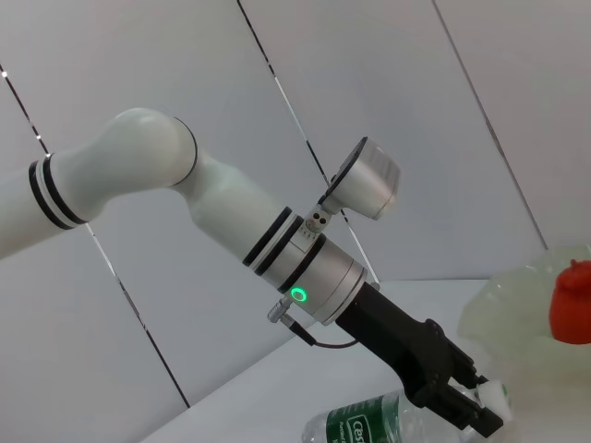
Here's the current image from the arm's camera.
The range from the camera to the point at (x=414, y=38) is 70 cm.
Relative to the camera, the point at (x=528, y=173) sits at a depth of 66 cm.
The actual distance between the point at (x=339, y=133) and the point at (x=414, y=38) is close to 25 cm.
